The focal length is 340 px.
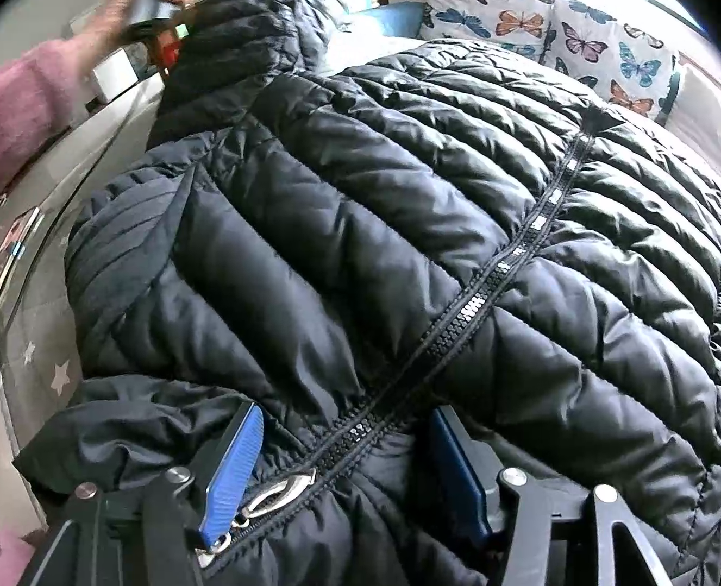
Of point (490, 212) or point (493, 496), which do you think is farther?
point (490, 212)

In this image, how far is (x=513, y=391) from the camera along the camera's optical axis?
0.110 meters

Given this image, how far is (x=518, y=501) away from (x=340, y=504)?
0.203 feet

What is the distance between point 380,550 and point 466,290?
0.104m

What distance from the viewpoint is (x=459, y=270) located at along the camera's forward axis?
13.6 cm

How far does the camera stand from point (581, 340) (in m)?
0.112

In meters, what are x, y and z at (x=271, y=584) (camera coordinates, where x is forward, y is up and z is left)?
(0.072, -0.094, 0.027)

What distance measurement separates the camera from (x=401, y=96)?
0.220 meters

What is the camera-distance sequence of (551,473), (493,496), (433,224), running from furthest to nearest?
1. (433,224)
2. (551,473)
3. (493,496)

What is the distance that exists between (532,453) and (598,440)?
27mm

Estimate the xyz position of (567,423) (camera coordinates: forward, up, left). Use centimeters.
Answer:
(9.6, -4.6, -7.7)

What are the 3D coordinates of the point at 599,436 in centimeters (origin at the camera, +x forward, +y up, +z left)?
(8.9, -5.1, -8.9)

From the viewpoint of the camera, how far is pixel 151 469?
9.2cm

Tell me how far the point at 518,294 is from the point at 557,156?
0.139 m

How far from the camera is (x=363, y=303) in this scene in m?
0.132

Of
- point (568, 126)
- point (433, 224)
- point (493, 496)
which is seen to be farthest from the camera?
point (568, 126)

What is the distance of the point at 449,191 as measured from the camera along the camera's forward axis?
16.0cm

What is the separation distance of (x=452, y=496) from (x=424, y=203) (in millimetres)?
124

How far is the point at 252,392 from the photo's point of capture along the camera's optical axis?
115 mm

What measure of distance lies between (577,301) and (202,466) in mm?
151

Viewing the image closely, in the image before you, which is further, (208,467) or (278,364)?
(278,364)

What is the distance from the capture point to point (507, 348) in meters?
0.115

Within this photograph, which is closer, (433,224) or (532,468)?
(532,468)
